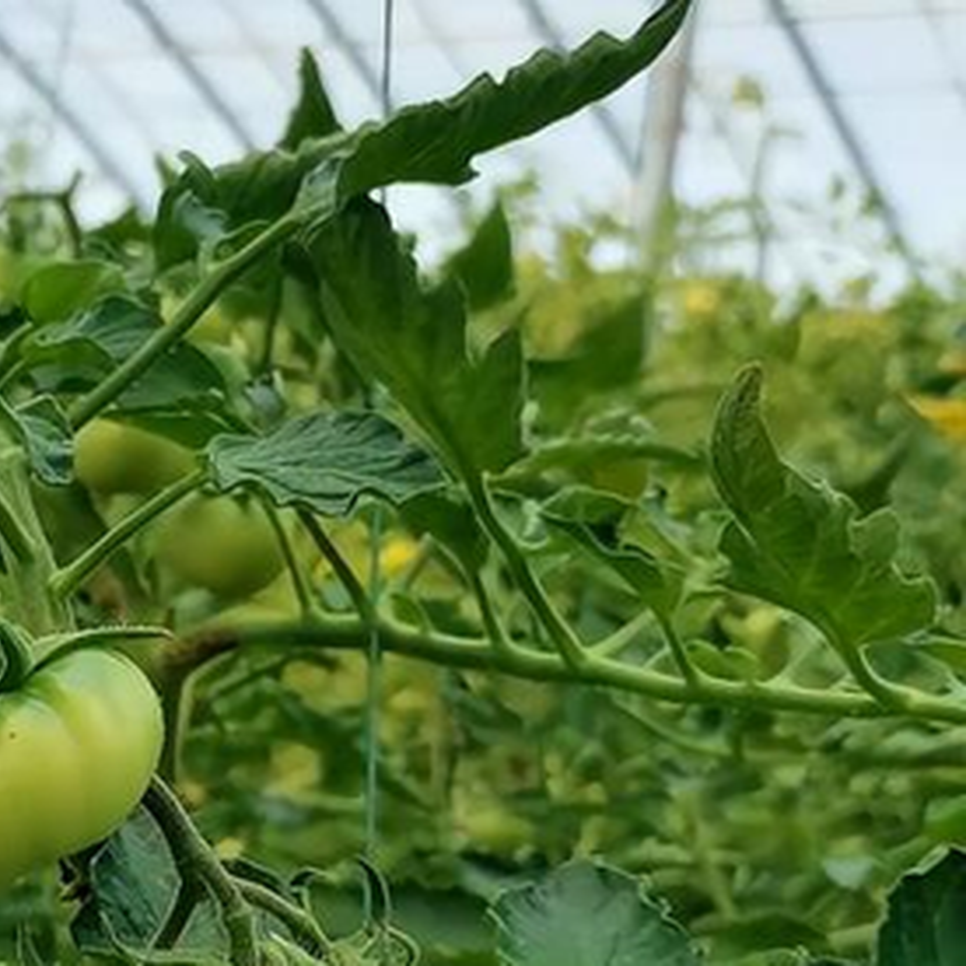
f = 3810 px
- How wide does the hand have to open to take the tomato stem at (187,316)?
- 5 mm
